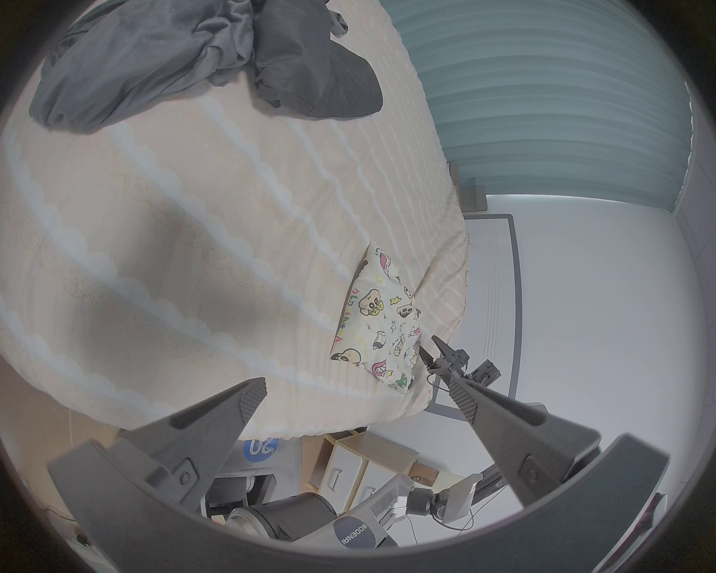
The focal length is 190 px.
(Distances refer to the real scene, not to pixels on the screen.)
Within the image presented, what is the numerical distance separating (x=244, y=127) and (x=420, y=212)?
0.548 metres

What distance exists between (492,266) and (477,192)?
2.493 ft

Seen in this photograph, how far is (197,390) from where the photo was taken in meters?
0.121

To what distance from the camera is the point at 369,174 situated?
31.7 centimetres

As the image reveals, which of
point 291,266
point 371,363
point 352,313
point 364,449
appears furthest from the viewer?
point 364,449

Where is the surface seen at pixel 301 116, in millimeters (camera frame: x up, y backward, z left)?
(210, -186, 70)

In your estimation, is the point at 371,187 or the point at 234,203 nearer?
the point at 234,203

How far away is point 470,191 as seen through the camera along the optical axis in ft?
4.779

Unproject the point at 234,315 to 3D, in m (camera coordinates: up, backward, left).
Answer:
(-0.025, -0.151, 0.108)

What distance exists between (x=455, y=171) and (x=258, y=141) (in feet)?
5.793

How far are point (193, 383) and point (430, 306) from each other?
0.705m

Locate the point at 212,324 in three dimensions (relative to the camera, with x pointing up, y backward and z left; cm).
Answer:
(-3.1, -13.5, 11.9)

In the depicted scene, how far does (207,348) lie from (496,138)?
185.6 cm

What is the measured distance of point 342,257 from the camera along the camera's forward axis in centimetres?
27.3

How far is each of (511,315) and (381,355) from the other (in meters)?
1.097

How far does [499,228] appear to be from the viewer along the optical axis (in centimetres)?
125.5

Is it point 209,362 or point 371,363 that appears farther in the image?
point 371,363

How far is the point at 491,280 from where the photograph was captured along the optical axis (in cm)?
111.4

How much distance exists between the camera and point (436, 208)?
2.543 feet

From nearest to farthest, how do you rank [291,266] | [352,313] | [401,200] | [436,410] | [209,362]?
[209,362]
[291,266]
[352,313]
[401,200]
[436,410]

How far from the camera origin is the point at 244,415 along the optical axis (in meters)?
0.070

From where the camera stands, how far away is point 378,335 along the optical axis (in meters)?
0.283

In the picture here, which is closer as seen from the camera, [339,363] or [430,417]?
[339,363]
